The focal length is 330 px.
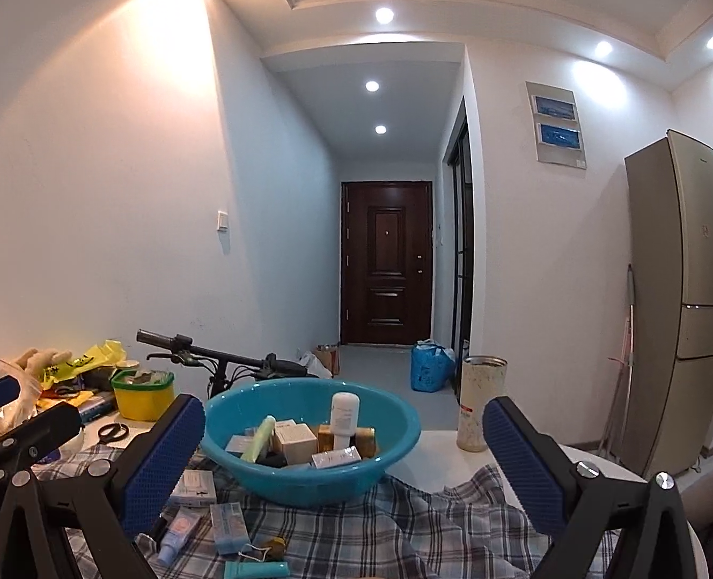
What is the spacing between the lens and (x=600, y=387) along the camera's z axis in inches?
57.54

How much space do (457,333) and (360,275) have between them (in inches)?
67.41

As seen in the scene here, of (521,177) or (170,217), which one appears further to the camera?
(521,177)

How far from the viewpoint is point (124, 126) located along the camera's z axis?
769 mm

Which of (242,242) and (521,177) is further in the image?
(242,242)

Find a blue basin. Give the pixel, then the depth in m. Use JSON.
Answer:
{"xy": [310, 485], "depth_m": 0.308}

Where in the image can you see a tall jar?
(479,402)

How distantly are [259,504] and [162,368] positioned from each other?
0.895 meters

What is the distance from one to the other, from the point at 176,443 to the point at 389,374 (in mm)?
3242

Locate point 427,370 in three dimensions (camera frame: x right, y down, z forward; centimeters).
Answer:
(62.0, 69.6, 274.7)

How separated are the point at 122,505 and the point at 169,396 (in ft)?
2.169

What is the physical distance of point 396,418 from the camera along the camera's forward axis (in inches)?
19.93

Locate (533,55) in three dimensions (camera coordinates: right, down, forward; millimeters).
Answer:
(1067, -1399, 1382)

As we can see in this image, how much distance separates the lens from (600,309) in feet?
4.737

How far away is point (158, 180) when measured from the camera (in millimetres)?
989

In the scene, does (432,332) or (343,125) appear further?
(432,332)

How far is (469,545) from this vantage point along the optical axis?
26.5 cm

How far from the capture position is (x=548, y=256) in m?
1.487

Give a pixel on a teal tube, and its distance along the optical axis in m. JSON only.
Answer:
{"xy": [257, 568], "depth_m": 0.239}

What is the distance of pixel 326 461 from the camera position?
1.122 feet
